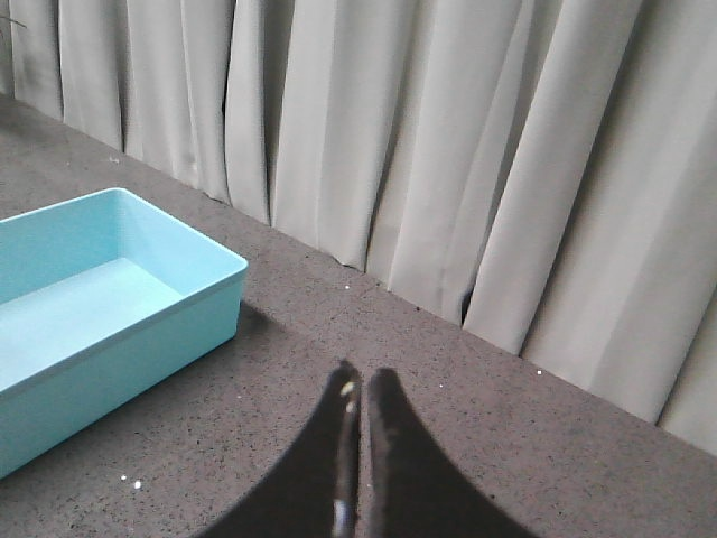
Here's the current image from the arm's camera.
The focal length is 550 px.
> Compare the depth of the spot at (489, 495) and the spot at (82, 238). Which is farther? Use a full sentence.
Comparing the spot at (489, 495) with the spot at (82, 238), the object at greater depth is the spot at (82, 238).
> If I'm looking through this camera, how far away is the spot at (593, 249) (mm)? No need to be exact. Use a full sentence.
The distance from the camera to the spot at (593, 249) is 581 mm.
> The spot at (270, 156) is how far from the camera (mm)? No need to be exact. Use a full sentence.
The spot at (270, 156) lies at roughly 795 mm from the camera.
> What is the distance between the spot at (689, 113) and the spot at (352, 436), measured point to point (mm)? No need to be exact. Use a full sentence.
Going straight from the spot at (689, 113) to the spot at (352, 436) covers 514 mm.
> Depth estimate for the spot at (152, 221), please. Answer in mm. No need to be exact. Use a full sentence.
The estimated depth of the spot at (152, 221) from the camera is 663 mm.
> Camera-wise, the spot at (689, 113) or the spot at (352, 436), which is closer? Use a full sentence.
Comparing the spot at (689, 113) with the spot at (352, 436), the nearer to the camera is the spot at (352, 436).
> What's the length of the vector from the spot at (489, 495) to the spot at (593, 249) (mm)? No need to be exact. Use a full sentence.
In the real scene, the spot at (489, 495) and the spot at (593, 249) are separated by 271 mm, point to point.
